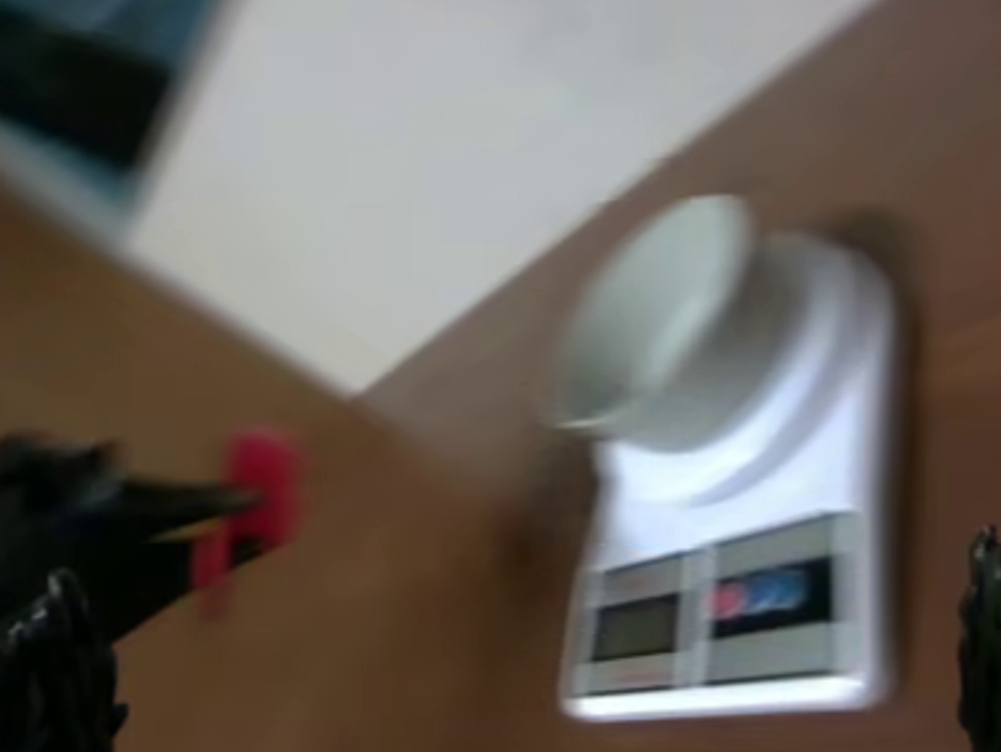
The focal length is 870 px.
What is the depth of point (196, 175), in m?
0.91
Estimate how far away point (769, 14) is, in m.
0.59
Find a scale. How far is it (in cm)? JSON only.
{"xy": [729, 592], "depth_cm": 32.8}
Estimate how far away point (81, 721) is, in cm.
9.2
